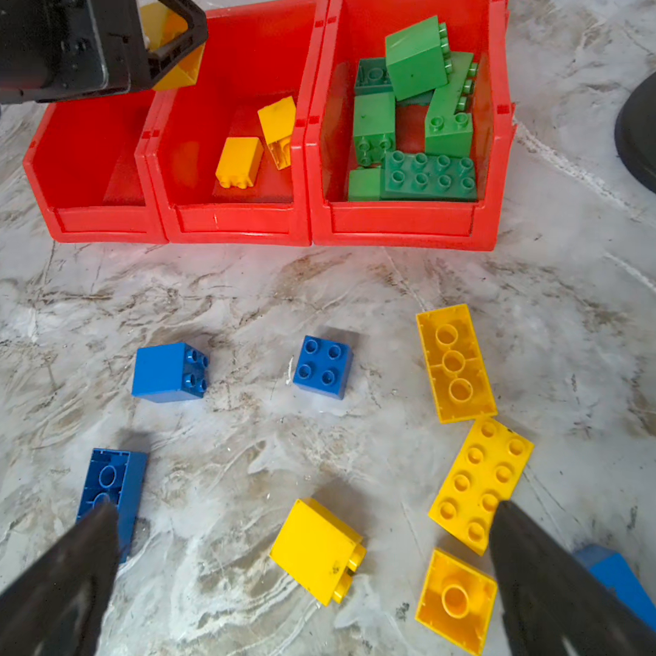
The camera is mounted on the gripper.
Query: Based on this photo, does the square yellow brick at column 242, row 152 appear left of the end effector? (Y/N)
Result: Y
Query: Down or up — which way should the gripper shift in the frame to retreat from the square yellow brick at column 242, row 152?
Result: down
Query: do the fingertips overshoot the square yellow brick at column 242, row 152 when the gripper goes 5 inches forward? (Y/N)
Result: N
